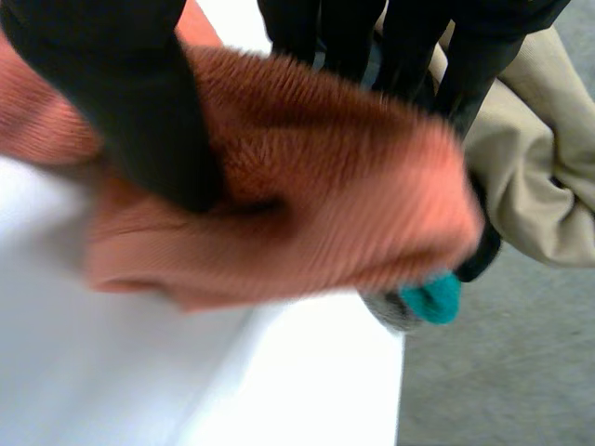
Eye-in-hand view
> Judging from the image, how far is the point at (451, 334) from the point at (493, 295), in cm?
Around 14.6 cm
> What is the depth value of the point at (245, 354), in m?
Around 0.184 m
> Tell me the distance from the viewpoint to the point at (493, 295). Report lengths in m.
Around 0.767 m
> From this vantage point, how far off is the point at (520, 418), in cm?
Around 91.3 cm
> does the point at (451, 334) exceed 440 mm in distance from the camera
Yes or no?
Yes
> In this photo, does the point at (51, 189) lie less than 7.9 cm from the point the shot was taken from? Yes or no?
No
